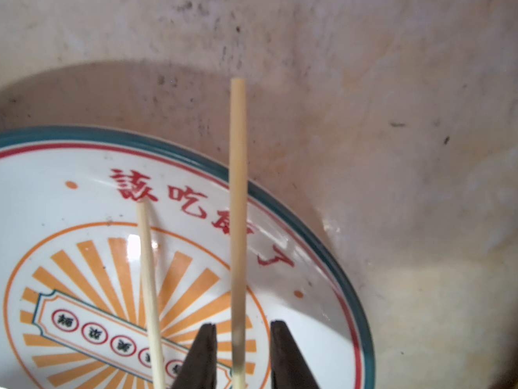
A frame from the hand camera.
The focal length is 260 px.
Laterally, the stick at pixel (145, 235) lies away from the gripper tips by four centimetres to the left.
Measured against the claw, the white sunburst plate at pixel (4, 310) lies left.
